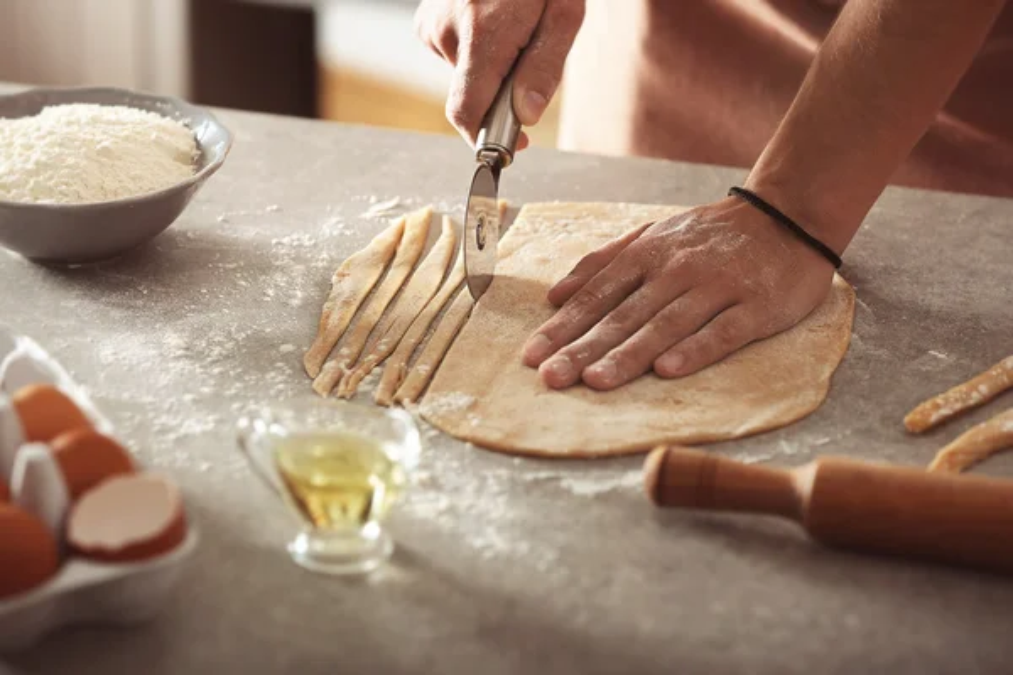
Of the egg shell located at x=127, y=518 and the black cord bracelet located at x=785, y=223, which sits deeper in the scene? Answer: black cord bracelet
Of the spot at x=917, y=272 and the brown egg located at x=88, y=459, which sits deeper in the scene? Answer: spot at x=917, y=272
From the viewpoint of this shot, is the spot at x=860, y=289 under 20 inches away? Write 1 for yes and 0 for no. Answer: 0
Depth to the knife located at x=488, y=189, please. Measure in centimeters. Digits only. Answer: 104.2
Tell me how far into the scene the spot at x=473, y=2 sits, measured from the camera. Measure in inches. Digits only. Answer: 44.0
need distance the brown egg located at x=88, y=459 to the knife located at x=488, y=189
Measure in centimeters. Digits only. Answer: 34.4
